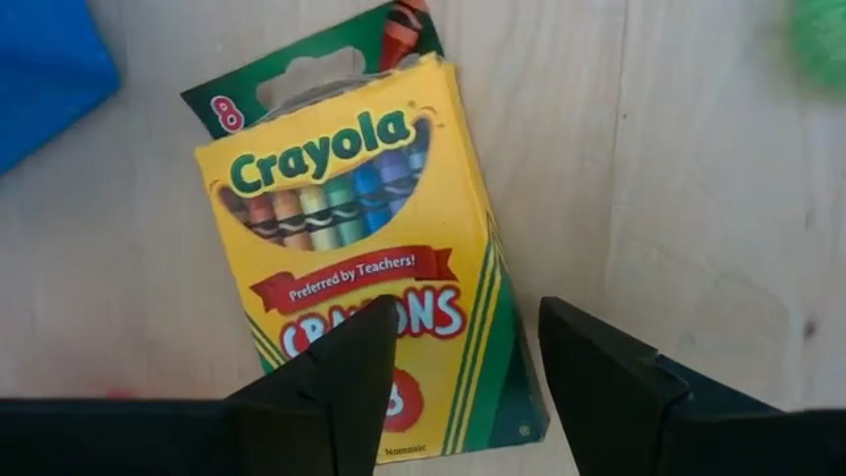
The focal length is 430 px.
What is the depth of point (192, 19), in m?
0.115
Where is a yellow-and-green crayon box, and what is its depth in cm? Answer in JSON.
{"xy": [357, 251], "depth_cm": 10.6}
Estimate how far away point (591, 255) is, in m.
0.102
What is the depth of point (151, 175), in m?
0.126
